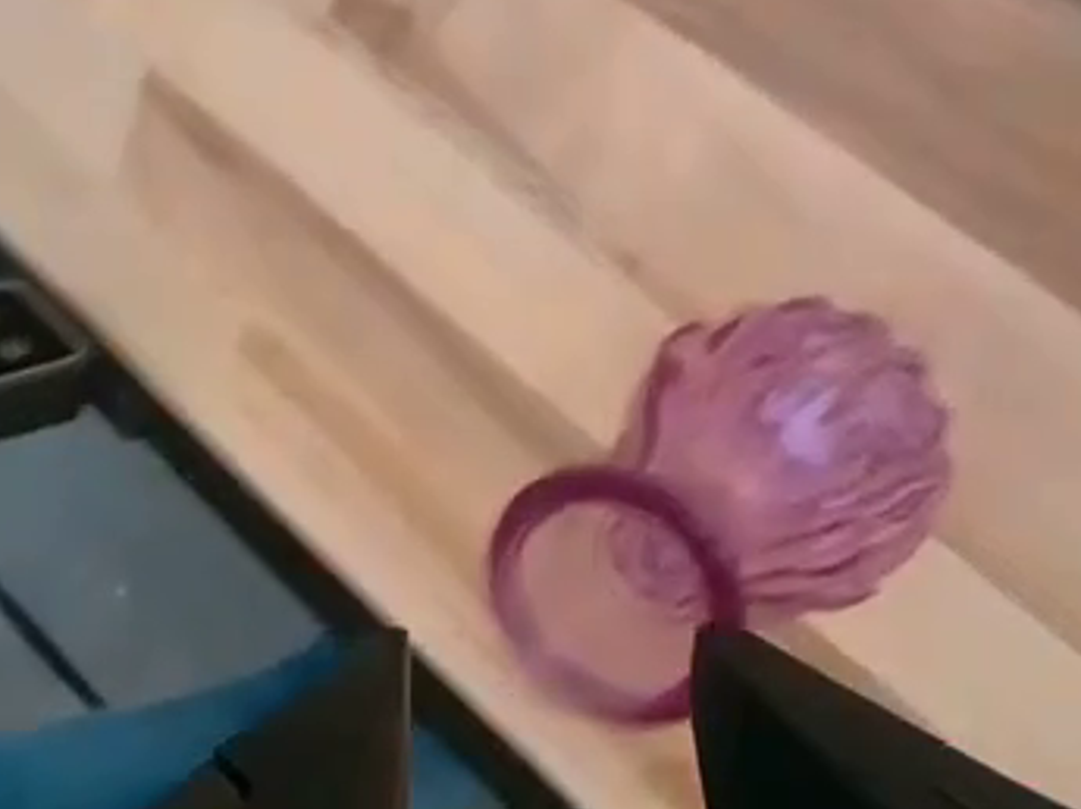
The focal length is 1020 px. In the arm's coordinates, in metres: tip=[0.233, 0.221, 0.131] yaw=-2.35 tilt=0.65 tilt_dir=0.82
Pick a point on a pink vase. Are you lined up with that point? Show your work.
Pink vase: at (756, 506)
Spot straight below the gripper: (695, 560)
Offset right in the image ≈ -0.005 m (as if seen from straight overhead; perspective puts the point's pixel right of the landing spot)
Offset up in the image ≈ -0.004 m
Image right, in the arm's axes = (cos(yaw), sin(yaw)) = (cos(-2.35), sin(-2.35)) = (-0.703, -0.711)
Image up, in the arm's axes = (-sin(yaw), cos(yaw)) = (0.711, -0.703)
Move = offset right × image right + offset up × image up = -0.005 × (-0.703, -0.711) + (-0.004) × (0.711, -0.703) = (0.001, 0.006) m
New position = tip + move = (0.233, 0.221) + (0.001, 0.006) = (0.234, 0.227) m
Distance to move = √(0.001² + 0.006²) = 0.006 m
Lined up (within 0.02 m)? 0.006 < 0.02, so yes
